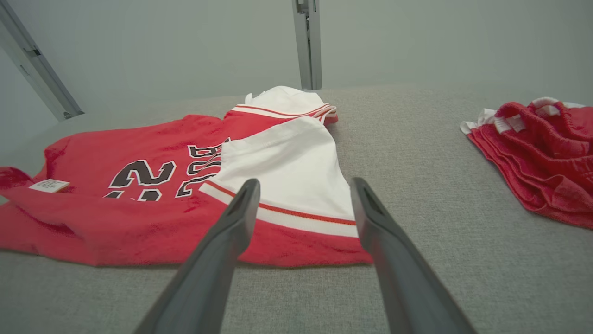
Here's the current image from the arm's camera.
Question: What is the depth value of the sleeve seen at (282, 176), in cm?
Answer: 22.0 centimetres

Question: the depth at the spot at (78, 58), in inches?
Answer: 31.9 inches

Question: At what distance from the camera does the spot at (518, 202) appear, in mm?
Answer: 201 millimetres

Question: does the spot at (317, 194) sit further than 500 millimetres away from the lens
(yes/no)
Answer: No

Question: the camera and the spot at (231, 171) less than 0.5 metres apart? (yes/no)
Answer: Yes

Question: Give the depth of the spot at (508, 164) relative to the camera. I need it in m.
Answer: 0.226 metres

